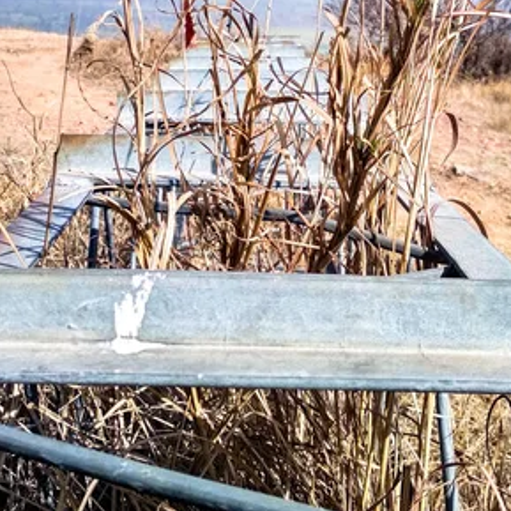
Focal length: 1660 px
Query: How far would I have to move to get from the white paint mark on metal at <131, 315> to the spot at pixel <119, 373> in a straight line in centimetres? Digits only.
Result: 8
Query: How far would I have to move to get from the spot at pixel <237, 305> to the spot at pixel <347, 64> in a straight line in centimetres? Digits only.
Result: 41
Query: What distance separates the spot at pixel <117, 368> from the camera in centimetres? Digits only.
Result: 126
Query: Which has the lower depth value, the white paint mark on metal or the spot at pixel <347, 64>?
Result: white paint mark on metal
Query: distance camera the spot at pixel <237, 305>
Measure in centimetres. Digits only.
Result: 132
